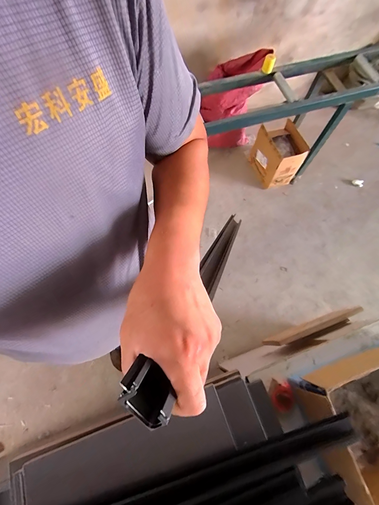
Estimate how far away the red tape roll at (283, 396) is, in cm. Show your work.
Edge pixels: (284, 381), (284, 412)
Physical size ≈ 8.0 cm
Size in the image = 412 - 381 = 31 px
Focal length ≈ 240 px
Distance = focal length * physical size / size in the image = 240 * 8.0 / 31 = 61.9 cm
